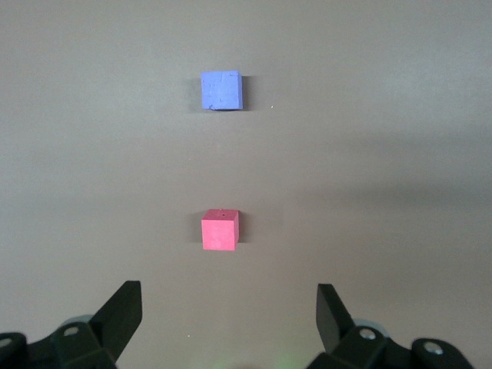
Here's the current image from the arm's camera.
Looking from the pinkish-red cube seen at (219, 222) in the image, is the purple-blue cube seen at (221, 84) up or down? Answer: Up
Horizontally in the frame, is the pinkish-red cube seen at (219, 222) to the right or left of the hand? Answer: Left
How should the gripper move laterally to line up with the purple-blue cube seen at (221, 84): to the right or to the left? Answer: Left
